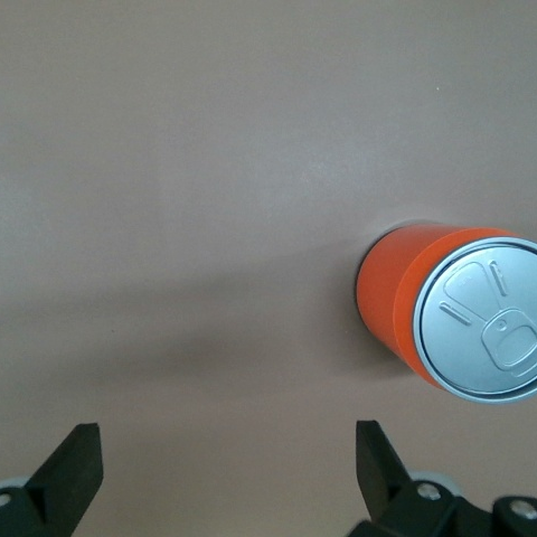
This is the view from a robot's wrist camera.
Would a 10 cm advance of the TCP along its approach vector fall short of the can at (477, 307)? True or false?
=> True
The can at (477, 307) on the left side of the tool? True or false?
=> False
